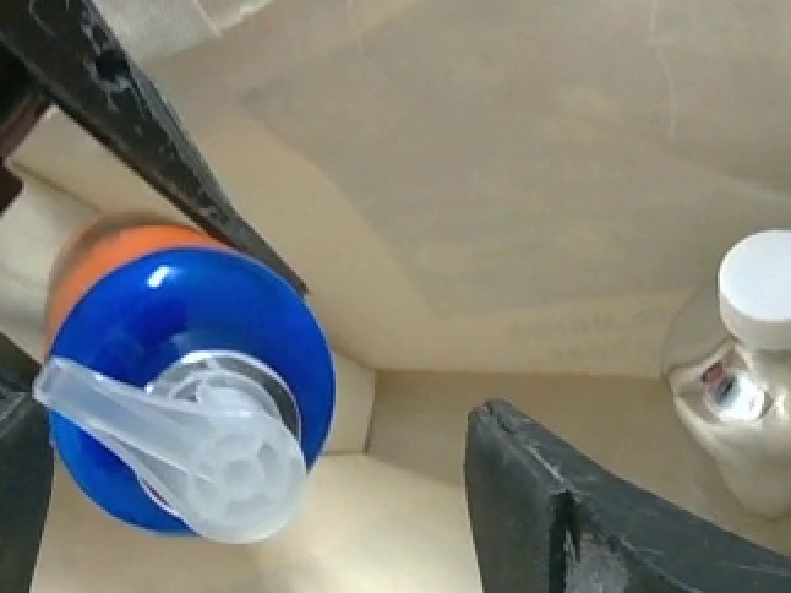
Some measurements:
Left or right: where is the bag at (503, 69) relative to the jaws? right
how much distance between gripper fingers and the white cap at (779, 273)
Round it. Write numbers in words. nineteen centimetres
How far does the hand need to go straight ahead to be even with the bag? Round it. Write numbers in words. sixteen centimetres
